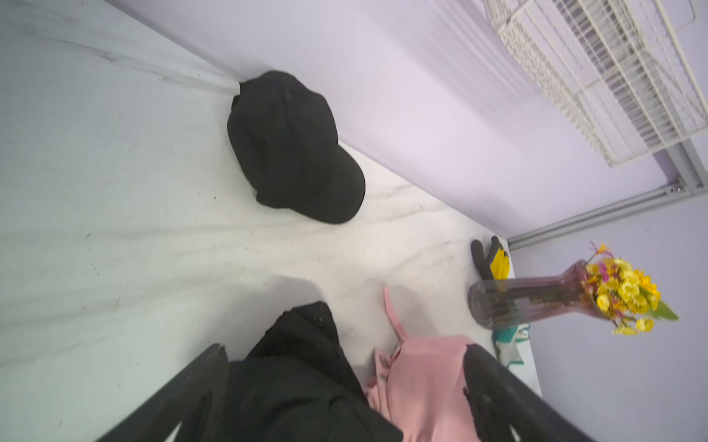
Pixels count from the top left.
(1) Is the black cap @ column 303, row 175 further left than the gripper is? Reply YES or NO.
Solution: YES
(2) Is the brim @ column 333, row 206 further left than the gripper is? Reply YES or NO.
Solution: YES
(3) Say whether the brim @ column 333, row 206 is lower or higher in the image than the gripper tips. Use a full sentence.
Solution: In the image, the brim @ column 333, row 206 appears higher than the gripper tips.
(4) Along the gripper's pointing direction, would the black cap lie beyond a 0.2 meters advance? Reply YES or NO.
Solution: YES
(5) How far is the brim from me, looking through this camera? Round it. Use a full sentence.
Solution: The photo places the brim at a depth of 0.44 meters.
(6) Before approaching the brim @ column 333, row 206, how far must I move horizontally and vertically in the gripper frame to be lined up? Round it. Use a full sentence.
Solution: The in-plane displacement from the gripper axis to the brim @ column 333, row 206 amounts to 0.03 meters to the left and 0.09 meters down.
